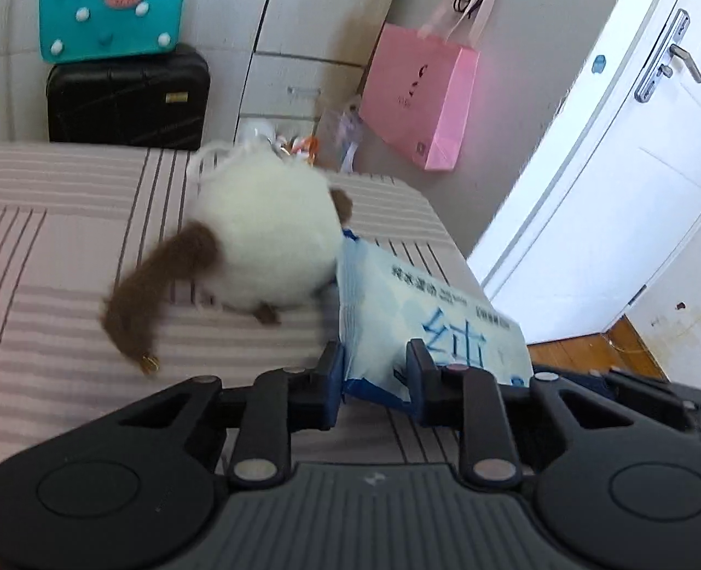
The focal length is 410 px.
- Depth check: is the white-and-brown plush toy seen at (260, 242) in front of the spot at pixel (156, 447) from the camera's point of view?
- No
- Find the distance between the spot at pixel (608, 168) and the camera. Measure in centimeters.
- Looks like 70cm.
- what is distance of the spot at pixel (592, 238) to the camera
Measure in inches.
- 34in.
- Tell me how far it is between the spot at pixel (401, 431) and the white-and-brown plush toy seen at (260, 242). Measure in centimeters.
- I get 10cm.
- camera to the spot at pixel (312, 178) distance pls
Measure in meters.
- Approximately 0.18m.
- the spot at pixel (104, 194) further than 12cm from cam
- Yes
